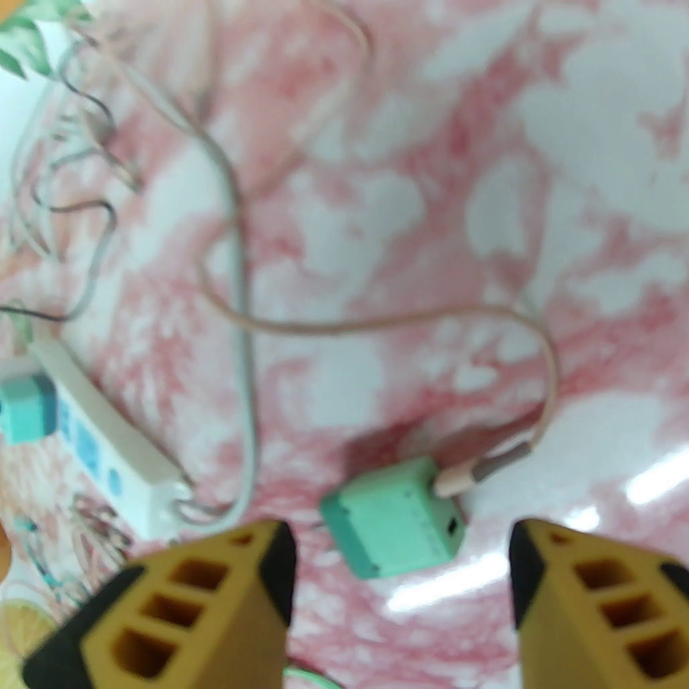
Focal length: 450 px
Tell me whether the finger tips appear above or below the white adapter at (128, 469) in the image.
Below
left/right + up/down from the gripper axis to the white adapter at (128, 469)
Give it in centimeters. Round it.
Left 16 centimeters, down 8 centimeters
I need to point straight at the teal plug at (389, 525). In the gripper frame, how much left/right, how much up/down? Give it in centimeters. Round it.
Left 1 centimeter, down 5 centimeters
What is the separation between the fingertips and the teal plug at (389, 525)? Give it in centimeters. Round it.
7 centimeters
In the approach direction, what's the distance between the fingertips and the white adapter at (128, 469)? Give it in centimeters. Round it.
9 centimeters
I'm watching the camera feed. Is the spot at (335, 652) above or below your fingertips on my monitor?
Below
